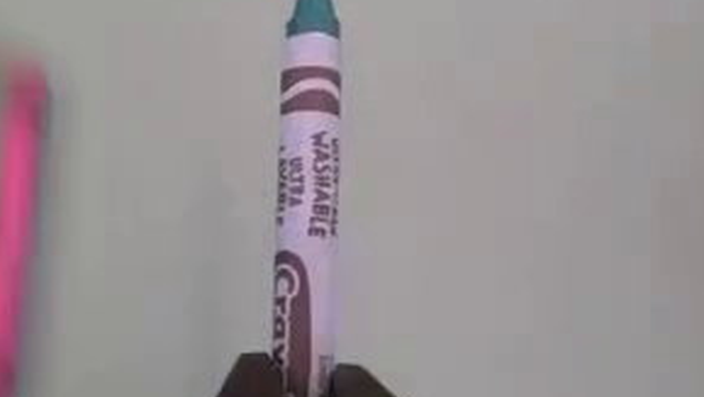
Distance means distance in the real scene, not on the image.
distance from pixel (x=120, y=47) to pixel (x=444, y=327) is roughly 0.10 m
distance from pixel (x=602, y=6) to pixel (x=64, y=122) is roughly 0.13 m
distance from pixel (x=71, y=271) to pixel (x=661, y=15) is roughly 0.15 m
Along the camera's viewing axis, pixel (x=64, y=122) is 0.18 m out.
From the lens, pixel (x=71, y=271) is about 0.17 m away.
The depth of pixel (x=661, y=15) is 0.21 m.
